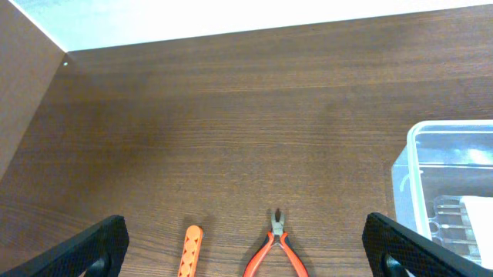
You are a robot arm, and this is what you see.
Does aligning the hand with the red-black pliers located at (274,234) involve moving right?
Yes
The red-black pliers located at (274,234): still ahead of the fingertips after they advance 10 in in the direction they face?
No
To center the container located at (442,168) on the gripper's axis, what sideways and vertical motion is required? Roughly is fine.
Right: 25 cm; down: 10 cm
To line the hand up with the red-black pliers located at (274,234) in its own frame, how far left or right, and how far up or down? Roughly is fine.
Right: 3 cm; down: 17 cm
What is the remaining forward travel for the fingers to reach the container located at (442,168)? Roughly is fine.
20 cm
